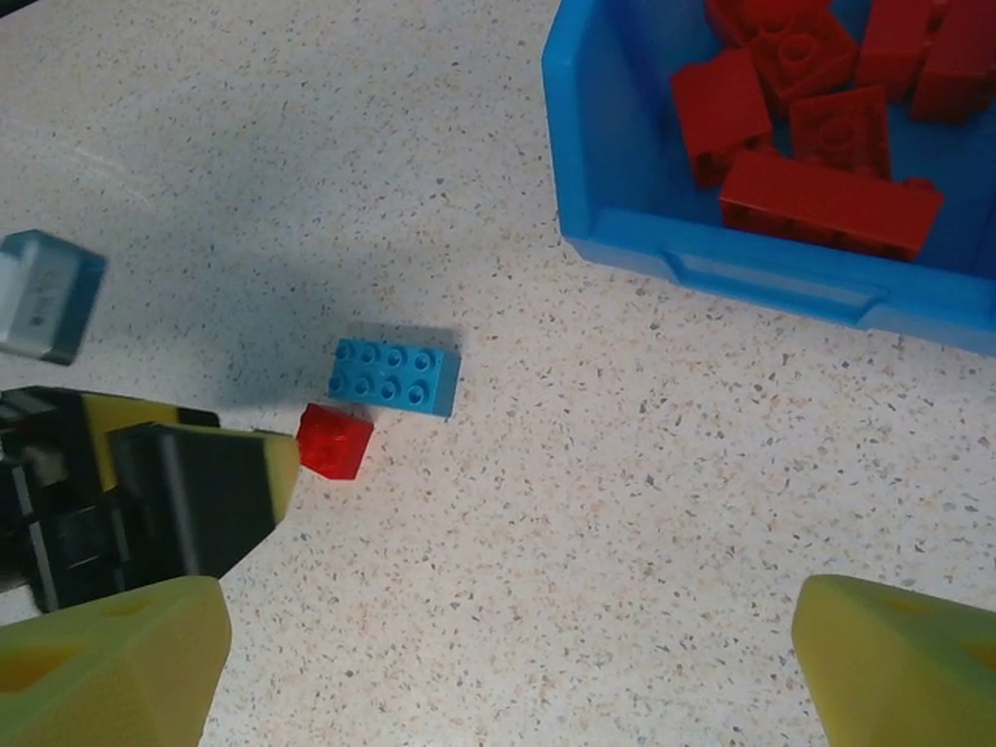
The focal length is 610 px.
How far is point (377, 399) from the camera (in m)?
0.301
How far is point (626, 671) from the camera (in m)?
0.254
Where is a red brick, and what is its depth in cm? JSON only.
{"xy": [335, 441], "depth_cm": 30.8}
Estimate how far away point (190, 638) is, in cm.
8.3
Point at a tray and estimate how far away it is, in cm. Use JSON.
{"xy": [747, 279], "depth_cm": 22.0}
